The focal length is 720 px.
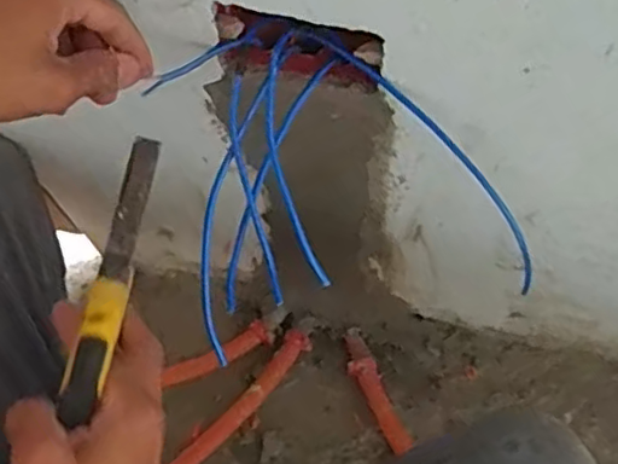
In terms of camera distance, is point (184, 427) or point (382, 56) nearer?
point (382, 56)

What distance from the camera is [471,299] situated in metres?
0.67

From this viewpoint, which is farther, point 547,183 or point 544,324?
point 544,324

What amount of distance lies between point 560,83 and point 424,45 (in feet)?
0.24

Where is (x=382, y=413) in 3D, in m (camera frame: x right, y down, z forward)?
(0.075, 0.186, 0.733)

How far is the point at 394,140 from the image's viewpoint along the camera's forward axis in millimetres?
454

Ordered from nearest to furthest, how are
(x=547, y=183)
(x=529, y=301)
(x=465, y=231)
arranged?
(x=547, y=183), (x=465, y=231), (x=529, y=301)

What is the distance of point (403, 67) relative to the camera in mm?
385

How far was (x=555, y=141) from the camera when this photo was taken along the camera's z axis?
16.19 inches

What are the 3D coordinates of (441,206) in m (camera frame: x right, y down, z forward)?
(0.096, -0.019, 0.517)

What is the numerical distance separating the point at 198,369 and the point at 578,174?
1.540 ft

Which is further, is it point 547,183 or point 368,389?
point 368,389

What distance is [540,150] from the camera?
0.42m

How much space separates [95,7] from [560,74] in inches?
9.12

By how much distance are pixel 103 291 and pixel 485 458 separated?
0.919ft

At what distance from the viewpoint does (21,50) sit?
318 millimetres

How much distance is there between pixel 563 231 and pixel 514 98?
0.505ft

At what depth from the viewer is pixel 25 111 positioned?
0.33 meters

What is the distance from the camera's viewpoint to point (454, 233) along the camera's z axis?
0.55m

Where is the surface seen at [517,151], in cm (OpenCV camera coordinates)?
(12.6, -4.9, 43.0)

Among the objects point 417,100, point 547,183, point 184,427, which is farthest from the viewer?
point 184,427

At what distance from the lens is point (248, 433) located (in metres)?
0.73

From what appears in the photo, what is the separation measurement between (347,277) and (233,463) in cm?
22.1
